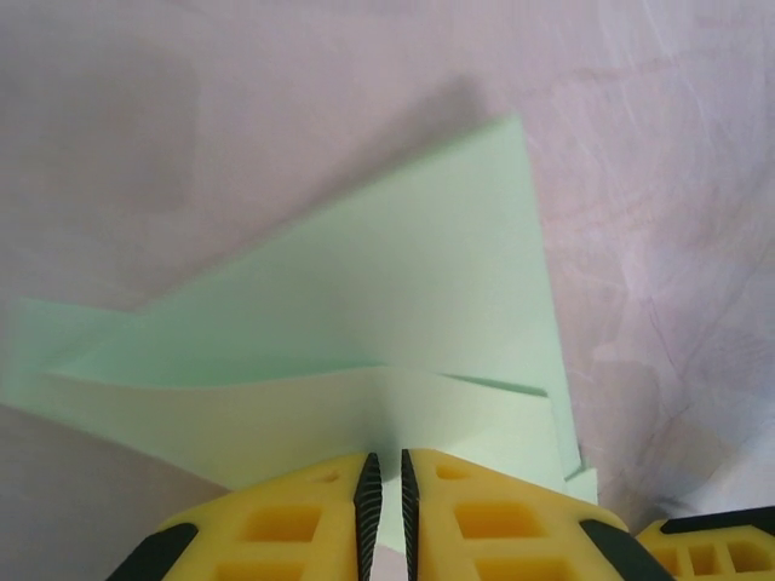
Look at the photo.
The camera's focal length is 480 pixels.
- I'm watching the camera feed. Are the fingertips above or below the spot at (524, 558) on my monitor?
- above
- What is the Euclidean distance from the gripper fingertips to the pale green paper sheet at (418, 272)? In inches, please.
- 1.6 in
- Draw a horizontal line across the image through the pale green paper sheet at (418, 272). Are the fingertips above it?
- no
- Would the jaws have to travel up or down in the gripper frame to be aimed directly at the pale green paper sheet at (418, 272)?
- up
